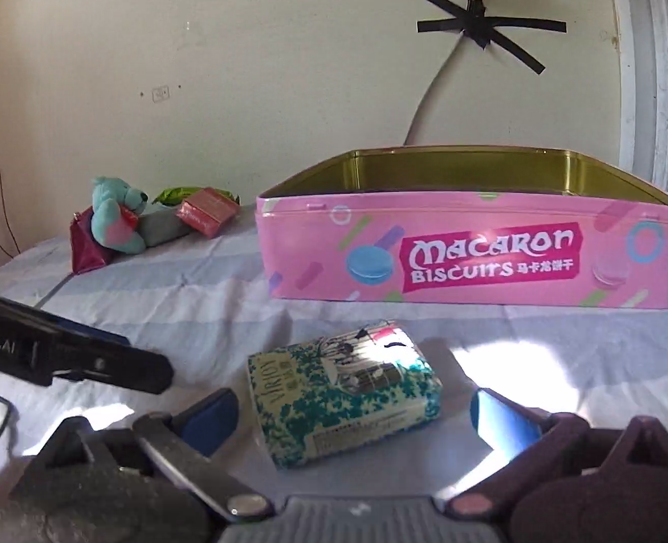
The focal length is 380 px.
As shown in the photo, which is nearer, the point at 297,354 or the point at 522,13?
the point at 297,354

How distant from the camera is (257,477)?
0.133m

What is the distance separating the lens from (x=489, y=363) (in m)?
0.174

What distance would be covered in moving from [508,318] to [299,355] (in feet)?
0.412

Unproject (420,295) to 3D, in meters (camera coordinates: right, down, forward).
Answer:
(0.053, 0.015, 0.229)

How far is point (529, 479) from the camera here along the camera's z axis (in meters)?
0.058

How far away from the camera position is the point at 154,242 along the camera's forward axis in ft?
1.430

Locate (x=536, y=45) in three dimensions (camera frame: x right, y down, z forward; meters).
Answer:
(0.288, -0.344, 0.431)

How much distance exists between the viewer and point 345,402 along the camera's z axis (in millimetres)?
139

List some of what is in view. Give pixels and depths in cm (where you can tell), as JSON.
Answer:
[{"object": "red box", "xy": [208, 210], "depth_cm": 42.5}, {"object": "teal plush bear", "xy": [113, 213], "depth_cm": 36.9}, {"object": "green packet", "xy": [177, 192]}, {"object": "magenta pouch", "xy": [88, 251], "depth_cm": 39.1}, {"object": "green-and-white tissue pack", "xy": [345, 391], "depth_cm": 14.3}]

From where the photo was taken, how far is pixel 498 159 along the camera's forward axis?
0.445 metres

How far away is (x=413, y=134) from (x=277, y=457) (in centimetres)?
49.4

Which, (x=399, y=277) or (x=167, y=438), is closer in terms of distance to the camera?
(x=167, y=438)

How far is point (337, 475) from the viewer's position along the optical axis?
0.428 ft

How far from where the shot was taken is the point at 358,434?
137 mm

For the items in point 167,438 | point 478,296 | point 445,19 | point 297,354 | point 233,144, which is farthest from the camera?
point 233,144

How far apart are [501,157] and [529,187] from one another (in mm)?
55

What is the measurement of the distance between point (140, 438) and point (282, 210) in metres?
0.174
